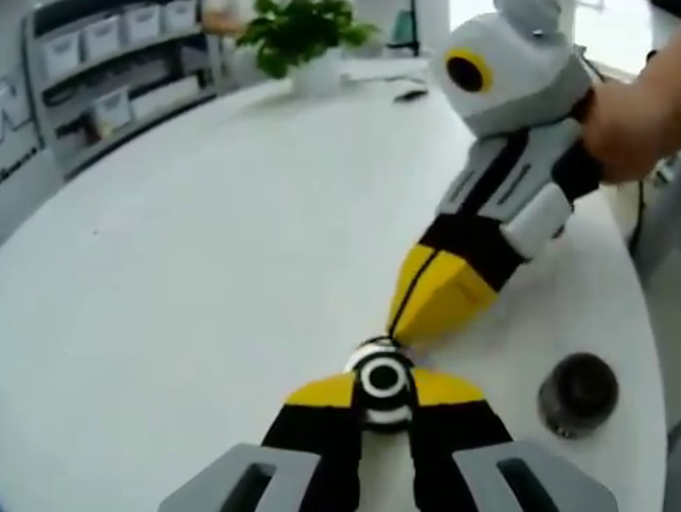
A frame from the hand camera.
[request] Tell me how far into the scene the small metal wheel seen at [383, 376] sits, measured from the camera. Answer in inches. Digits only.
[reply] 5.0
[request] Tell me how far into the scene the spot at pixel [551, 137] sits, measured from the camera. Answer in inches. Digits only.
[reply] 4.1
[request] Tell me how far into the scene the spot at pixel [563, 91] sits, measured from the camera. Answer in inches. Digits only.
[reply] 3.7
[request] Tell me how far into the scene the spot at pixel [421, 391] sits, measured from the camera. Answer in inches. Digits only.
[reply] 3.6
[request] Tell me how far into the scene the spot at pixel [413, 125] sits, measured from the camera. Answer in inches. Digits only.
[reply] 17.2
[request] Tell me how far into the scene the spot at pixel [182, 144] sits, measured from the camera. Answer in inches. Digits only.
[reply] 22.1
